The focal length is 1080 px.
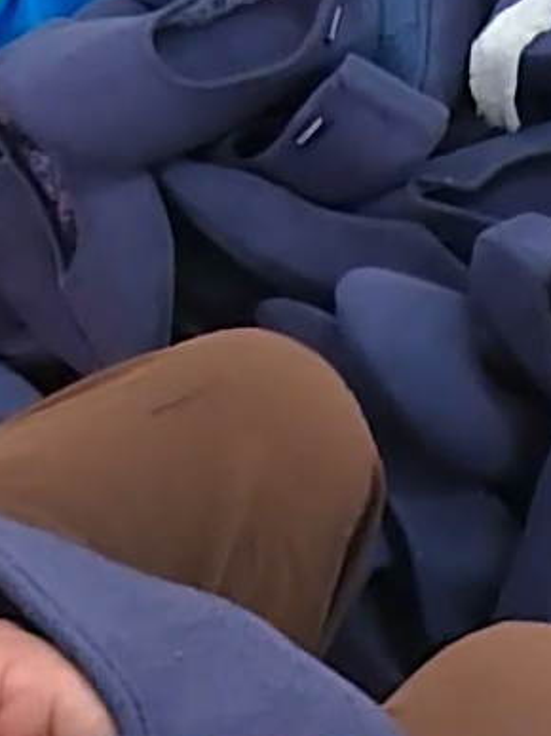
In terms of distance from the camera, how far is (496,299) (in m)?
0.587

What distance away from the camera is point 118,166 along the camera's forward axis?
25.89 inches

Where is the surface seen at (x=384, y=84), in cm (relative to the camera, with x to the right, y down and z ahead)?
(6.7, -17.5, 65.1)

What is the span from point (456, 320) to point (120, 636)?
0.354 metres

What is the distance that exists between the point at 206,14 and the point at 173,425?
0.364 m

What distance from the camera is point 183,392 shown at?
431mm

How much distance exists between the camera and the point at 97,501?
405 millimetres

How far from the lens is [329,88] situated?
64.2 cm

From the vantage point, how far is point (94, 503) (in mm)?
404

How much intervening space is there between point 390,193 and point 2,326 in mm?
289

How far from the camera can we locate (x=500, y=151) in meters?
0.724

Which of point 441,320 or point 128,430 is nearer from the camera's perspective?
point 128,430

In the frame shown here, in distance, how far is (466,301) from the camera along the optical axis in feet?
1.986

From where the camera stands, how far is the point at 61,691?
28.5 centimetres

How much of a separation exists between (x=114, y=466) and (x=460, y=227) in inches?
13.14

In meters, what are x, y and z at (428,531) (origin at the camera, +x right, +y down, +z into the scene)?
(0.087, 0.091, 0.616)

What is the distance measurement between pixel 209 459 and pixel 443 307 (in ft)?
0.783

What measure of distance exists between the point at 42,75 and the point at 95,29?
0.048 m

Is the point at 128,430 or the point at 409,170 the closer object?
the point at 128,430

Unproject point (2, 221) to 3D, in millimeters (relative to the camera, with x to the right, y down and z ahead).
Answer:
(-176, -97, 718)
